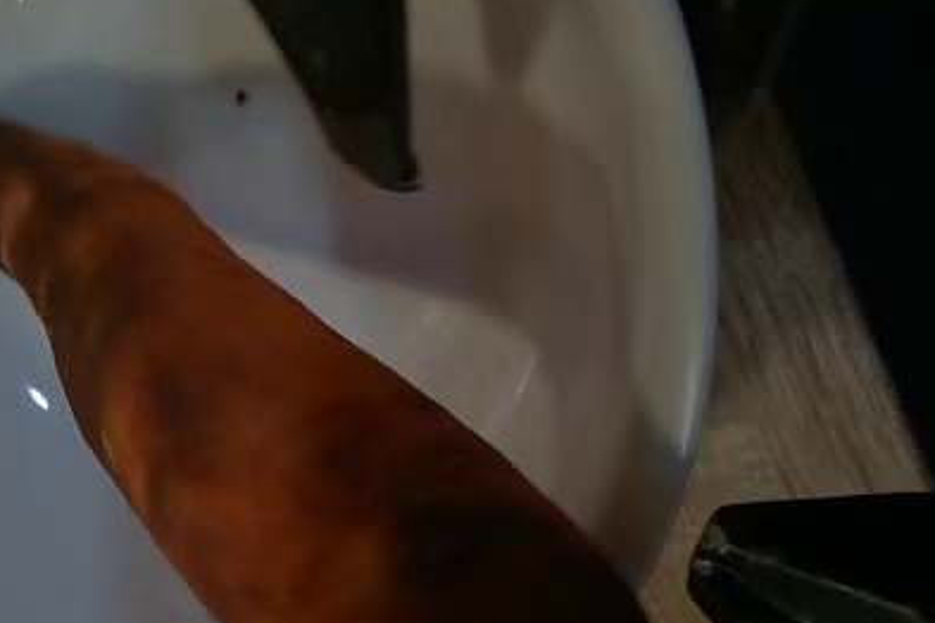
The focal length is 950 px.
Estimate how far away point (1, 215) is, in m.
0.134
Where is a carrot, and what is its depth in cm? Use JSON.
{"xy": [319, 514], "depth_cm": 8.2}
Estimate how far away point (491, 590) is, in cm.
7.3
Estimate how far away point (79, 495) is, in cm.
14.8
